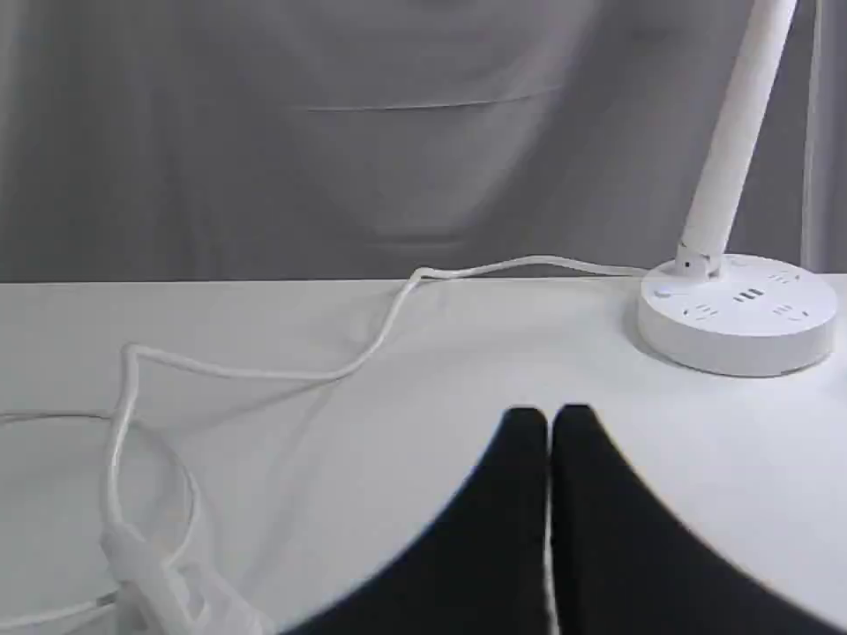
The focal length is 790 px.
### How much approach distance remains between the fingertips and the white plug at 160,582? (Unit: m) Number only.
0.150

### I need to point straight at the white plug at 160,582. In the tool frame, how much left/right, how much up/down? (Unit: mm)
left 148, then down 152

